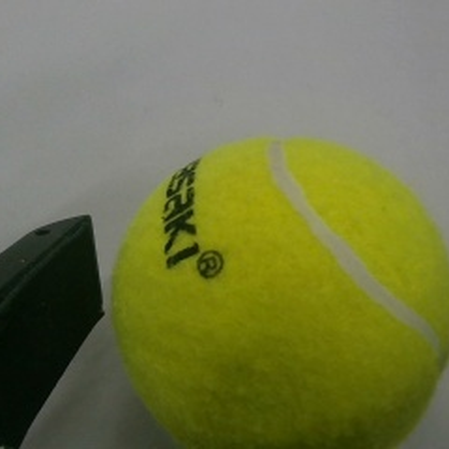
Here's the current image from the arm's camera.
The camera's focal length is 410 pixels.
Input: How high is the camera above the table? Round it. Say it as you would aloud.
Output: twelve centimetres
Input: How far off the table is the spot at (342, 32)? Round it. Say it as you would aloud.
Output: zero centimetres
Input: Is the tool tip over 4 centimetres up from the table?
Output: no
